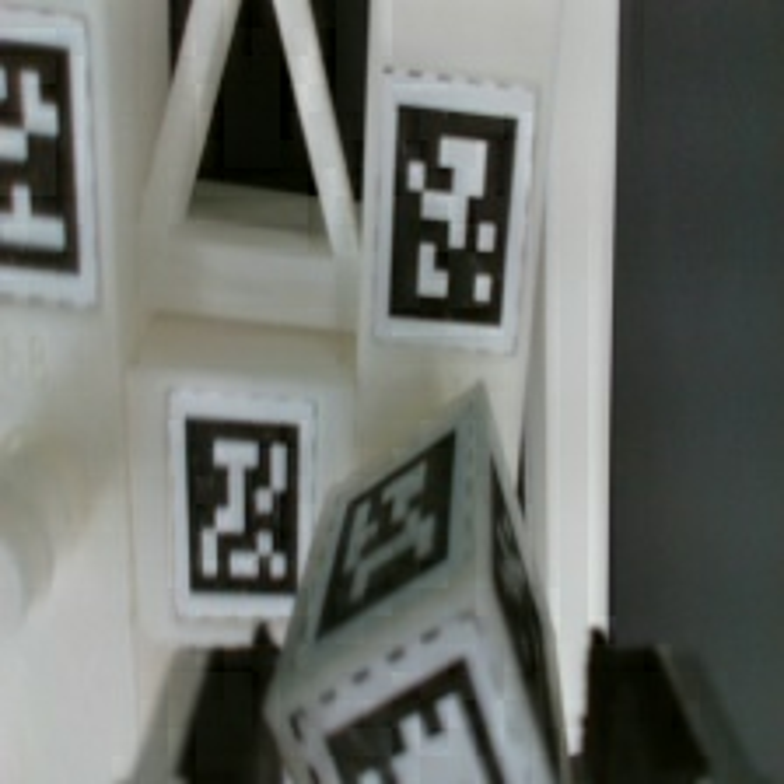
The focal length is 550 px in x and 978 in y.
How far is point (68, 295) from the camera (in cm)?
9.8
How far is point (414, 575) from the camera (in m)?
0.08
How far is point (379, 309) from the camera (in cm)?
10.4
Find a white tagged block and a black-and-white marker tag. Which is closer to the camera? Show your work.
White tagged block: pixel (418, 649), depth ≈ 7.5 cm
Black-and-white marker tag: pixel (243, 467), depth ≈ 10.8 cm
Compare the depths: 7.5 < 10.8
Answer: white tagged block
